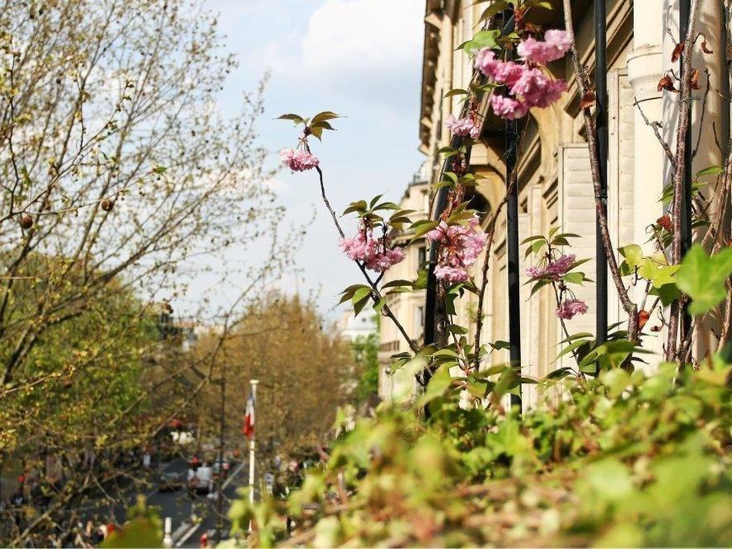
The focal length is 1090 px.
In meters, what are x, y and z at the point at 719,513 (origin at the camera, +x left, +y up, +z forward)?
(-0.34, -0.23, 1.04)

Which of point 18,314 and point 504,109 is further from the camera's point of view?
point 18,314

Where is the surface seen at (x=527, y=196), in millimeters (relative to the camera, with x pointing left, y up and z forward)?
(-1742, 842, 11765)

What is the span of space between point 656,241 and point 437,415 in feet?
9.38

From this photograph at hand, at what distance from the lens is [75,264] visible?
12.9 metres

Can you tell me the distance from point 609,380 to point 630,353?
1.03m

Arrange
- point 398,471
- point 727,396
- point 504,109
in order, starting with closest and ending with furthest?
1. point 398,471
2. point 727,396
3. point 504,109

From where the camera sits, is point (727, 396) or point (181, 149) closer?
point (727, 396)

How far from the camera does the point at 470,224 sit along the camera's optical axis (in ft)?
14.9

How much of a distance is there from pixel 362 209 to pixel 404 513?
3.06m

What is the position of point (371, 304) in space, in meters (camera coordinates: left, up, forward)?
(-0.02, -0.13, 4.61)

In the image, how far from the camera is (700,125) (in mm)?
4335

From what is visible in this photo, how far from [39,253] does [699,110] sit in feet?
34.2

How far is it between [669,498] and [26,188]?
10177mm

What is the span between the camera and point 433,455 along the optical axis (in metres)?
1.35

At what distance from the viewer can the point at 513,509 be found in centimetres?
137

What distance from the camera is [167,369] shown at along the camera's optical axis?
16732mm

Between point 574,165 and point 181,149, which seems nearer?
point 574,165

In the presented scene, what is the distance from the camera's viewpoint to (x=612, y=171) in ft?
20.7

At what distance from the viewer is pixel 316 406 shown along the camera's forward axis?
48.0m

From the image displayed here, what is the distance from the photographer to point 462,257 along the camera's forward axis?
4.45 meters

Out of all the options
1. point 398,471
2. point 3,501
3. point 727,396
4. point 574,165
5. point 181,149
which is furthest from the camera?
point 3,501

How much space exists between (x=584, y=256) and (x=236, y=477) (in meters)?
46.3
